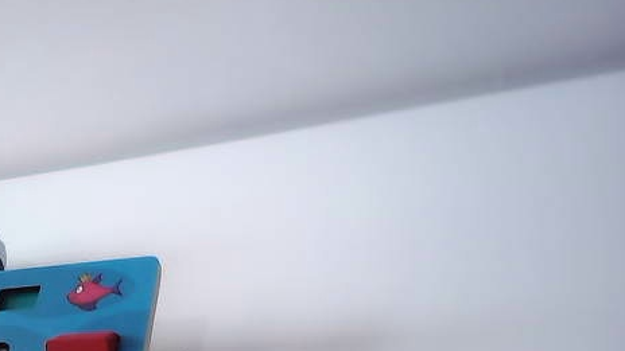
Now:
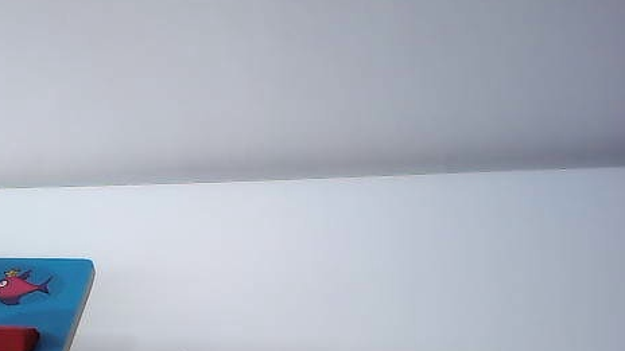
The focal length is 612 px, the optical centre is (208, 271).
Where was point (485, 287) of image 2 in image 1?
[556, 226]
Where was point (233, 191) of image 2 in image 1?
[284, 146]
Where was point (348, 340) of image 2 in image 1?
[416, 301]
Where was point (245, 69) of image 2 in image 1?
[282, 16]
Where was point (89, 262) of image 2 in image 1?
[154, 259]
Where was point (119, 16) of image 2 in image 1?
out of view
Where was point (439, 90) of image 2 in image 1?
[492, 7]
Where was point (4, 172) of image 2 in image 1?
[59, 154]
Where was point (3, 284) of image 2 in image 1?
[79, 290]
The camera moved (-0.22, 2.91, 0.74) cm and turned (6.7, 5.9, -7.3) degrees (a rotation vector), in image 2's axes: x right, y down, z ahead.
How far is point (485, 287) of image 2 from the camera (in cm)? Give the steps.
Same point in image 1: (556, 226)
Lens distortion: small
With the camera's turn undone = (556, 226) rotated by (-6.7, -5.9, 7.3) degrees = (476, 337)
Disparity in y = 337 - 287 = 50 px
Pixels from centre = 337 - 271 = 66 px
Depth = (focal length * move down - pixels from centre * move ahead) / disparity = (612 * 2.91 - 66 * 0.74) / 50 = (1780.92 - 48.84) / 50 = 1732.08 / 50 = 34.6 cm
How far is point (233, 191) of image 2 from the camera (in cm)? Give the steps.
Same point in image 1: (284, 146)
Lens distortion: small
With the camera's turn undone = (284, 146) rotated by (-6.7, -5.9, 7.3) degrees = (230, 226)
Disparity in y = 226 - 191 = 35 px
Pixels from centre = 226 - 271 = -45 px
Depth = (focal length * move down - pixels from centre * move ahead) / disparity = (612 * 2.91 - (-45) * 0.74) / 35 = (1780.92 - (-33.3)) / 35 = 1814.22 / 35 = 51.8 cm
